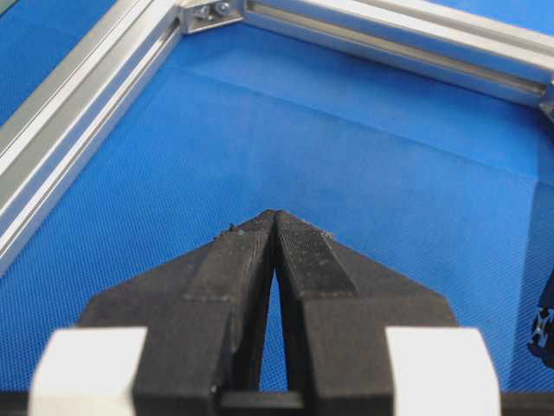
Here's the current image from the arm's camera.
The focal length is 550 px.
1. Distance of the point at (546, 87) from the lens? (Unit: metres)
Estimated at 0.287 m.
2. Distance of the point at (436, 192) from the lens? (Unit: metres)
Estimated at 0.269 m.
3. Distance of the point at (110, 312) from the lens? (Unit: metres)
Estimated at 0.074 m.
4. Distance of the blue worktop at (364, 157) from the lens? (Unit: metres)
Estimated at 0.280 m.
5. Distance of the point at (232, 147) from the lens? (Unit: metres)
Estimated at 0.278 m.
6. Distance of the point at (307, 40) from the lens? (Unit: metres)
Estimated at 0.326 m.
